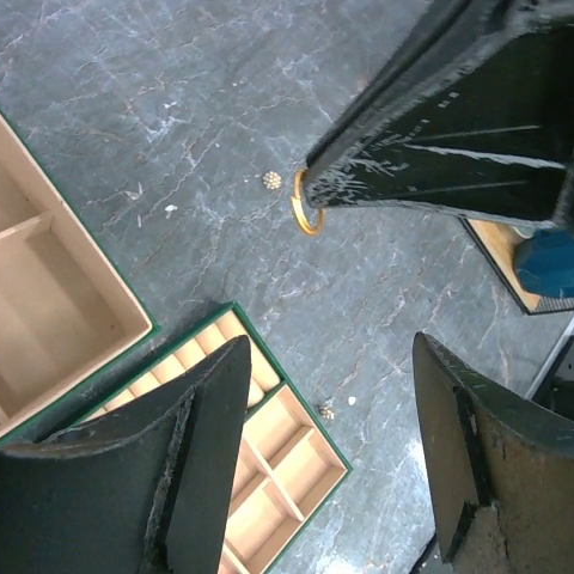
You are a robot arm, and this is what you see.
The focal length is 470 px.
How far in the gripper's pointing direction does the tan compartmented tray at pixel (40, 310) lie beyond the fingertips? -> 7.8 centimeters
In a straight line, how far is the box at pixel (289, 466) from the fingertips? -> 22.2 centimeters
left or right of the gripper, the tan compartmented tray at pixel (40, 310)? -> left
